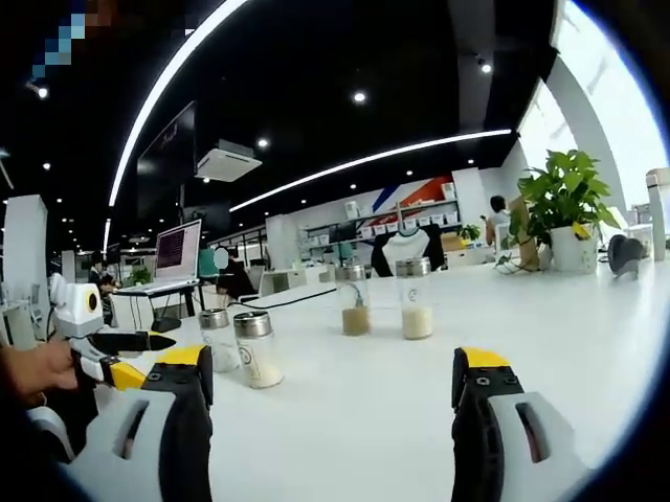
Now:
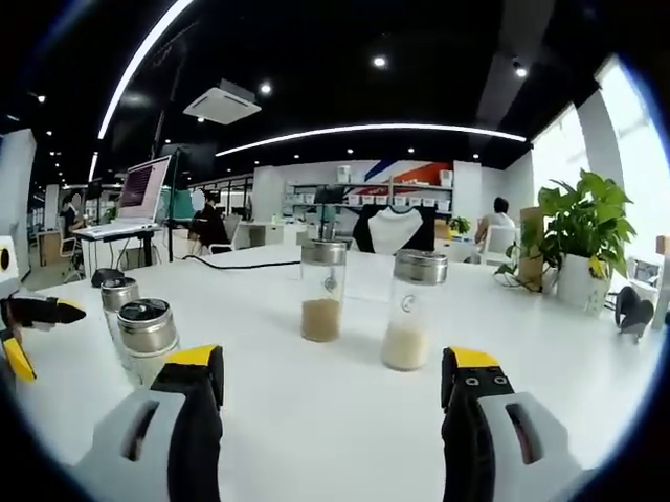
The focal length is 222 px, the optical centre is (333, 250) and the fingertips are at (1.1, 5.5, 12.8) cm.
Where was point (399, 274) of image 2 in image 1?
[400, 275]
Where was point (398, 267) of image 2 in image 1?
[400, 270]
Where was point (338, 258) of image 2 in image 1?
[360, 275]
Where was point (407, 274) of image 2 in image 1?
[405, 273]
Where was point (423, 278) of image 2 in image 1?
[415, 273]
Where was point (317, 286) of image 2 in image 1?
[350, 298]
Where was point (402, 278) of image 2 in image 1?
[402, 277]
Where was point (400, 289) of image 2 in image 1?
[404, 286]
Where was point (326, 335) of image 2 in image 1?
[361, 330]
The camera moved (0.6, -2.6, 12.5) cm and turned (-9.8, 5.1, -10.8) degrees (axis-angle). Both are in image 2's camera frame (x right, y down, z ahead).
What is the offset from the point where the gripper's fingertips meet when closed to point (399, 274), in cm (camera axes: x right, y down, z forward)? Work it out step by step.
Same point in image 1: (400, 275)
Lens distortion: small
With the camera's turn undone = (400, 275) rotated by (9.8, -5.1, 10.8) degrees = (376, 247)
Parallax in y = 247 − 274 = -27 px
Pixels from centre = 247 − 250 = -3 px
Depth = (focal length × move down − pixels from centre × move ahead) ÷ parallax = (222 × (-2.6) − (-3) × 12.5) ÷ (-27) = (-577.2 − (-37.5)) ÷ (-27) = -539.7 ÷ (-27) = 20.0 cm
Right of the camera ≈ 6.2 cm
Down from the camera ≈ 2.2 cm
From the fingertips = (right, down, depth) − fingertips = (6.2, 2.2, 20.0) − (1.1, 5.5, 12.8) = (5.1, -3.3, 7.2) cm
Between the fingers? no
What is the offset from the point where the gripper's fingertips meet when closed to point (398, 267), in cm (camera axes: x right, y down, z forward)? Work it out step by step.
Same point in image 1: (400, 270)
Lens distortion: small
With the camera's turn undone = (400, 270) rotated by (9.8, -5.1, 10.8) degrees = (377, 242)
Parallax in y = 242 − 267 = -25 px
Pixels from centre = 242 − 250 = -8 px
Depth = (focal length × move down − pixels from centre × move ahead) ÷ parallax = (222 × (-2.6) − (-8) × 12.5) ÷ (-25) = (-577.2 − (-100)) ÷ (-25) = -477.2 ÷ (-25) = 19.1 cm
Right of the camera ≈ 5.8 cm
Down from the camera ≈ 1.5 cm
From the fingertips = (right, down, depth) − fingertips = (5.8, 1.5, 19.1) − (1.1, 5.5, 12.8) = (4.7, -4.0, 6.3) cm
Between the fingers? no
